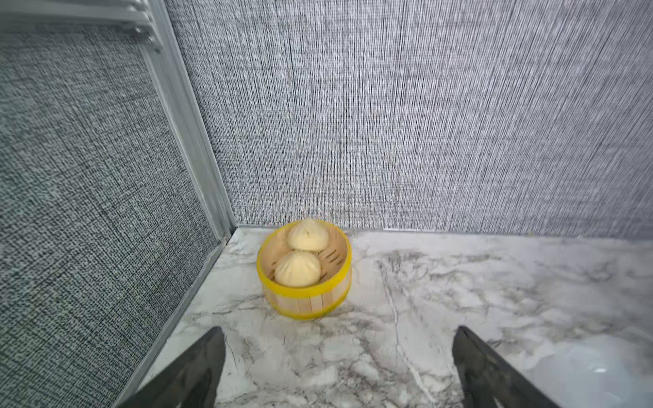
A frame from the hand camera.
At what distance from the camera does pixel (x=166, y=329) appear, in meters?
0.345 m

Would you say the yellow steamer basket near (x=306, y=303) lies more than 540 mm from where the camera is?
no

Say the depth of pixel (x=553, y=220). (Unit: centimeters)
49.4 cm

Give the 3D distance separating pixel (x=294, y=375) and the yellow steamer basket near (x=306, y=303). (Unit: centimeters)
8.1 cm

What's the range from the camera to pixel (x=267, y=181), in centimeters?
52.4 cm

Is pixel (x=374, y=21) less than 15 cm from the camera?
no

